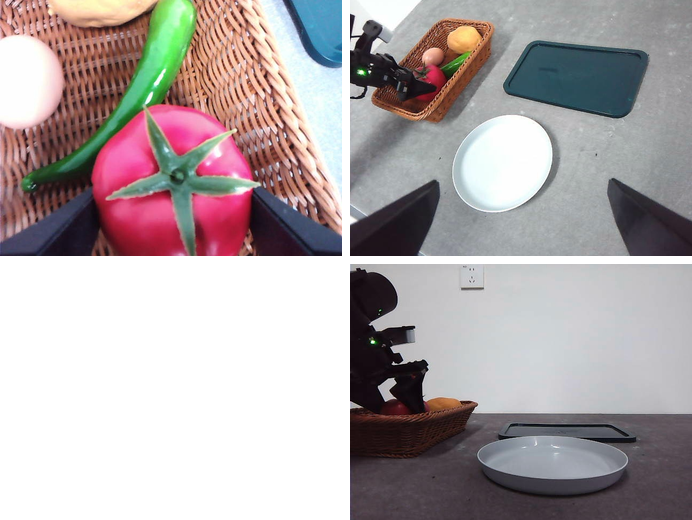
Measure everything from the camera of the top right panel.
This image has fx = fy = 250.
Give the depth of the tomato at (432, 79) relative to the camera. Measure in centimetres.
53.3
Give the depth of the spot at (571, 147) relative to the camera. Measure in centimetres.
42.8
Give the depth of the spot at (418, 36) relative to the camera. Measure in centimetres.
77.2
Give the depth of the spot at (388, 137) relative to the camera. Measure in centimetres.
57.3
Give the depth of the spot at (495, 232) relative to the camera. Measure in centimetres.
38.9
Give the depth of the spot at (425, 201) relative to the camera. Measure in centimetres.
10.7
